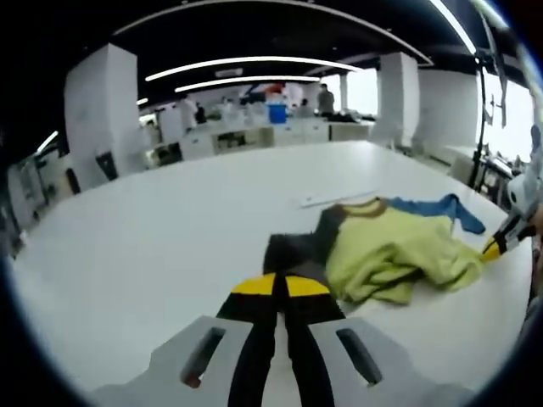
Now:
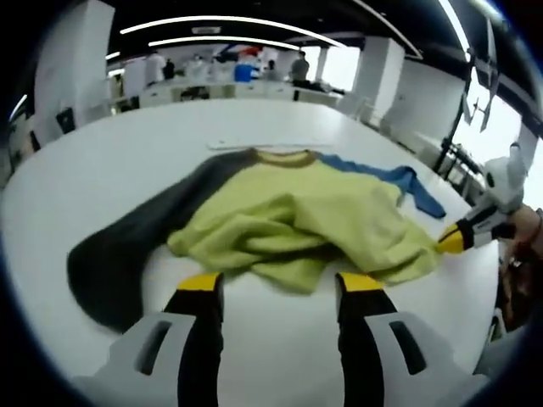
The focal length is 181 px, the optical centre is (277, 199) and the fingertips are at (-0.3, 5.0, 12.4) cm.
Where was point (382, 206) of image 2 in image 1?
[443, 239]
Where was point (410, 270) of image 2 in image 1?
[463, 279]
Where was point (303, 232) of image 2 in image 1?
[399, 265]
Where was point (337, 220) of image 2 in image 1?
[422, 254]
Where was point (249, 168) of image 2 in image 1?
[343, 223]
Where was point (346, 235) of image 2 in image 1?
[427, 263]
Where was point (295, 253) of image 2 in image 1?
[397, 279]
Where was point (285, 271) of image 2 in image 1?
[394, 292]
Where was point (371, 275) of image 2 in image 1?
[440, 286]
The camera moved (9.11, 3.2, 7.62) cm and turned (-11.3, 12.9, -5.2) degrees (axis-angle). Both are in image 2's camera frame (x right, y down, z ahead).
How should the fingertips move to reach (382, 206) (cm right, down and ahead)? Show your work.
Match in image 1: (443, 239)
Lens distortion: too large to triangulate
Estimated depth ≈ 18.4 cm
Right of the camera ≈ 12.1 cm
Down from the camera ≈ 0.9 cm
From the fingertips = (right, down, depth) − fingertips = (12.1, 0.9, 18.4) − (-0.3, 5.0, 12.4) = (12.4, -4.1, 6.0) cm
Would the fingertips close on that exact spot? no
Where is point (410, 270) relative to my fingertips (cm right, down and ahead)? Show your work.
Match in image 1: (463, 279)
Lens distortion: too large to triangulate
Estimated depth ≈ 16.4 cm
Right of the camera ≈ 16.2 cm
Down from the camera ≈ 8.8 cm
From the fingertips = (right, down, depth) − fingertips = (16.2, 8.8, 16.4) − (-0.3, 5.0, 12.4) = (16.5, 3.8, 4.0) cm
Would the fingertips close on that exact spot? no
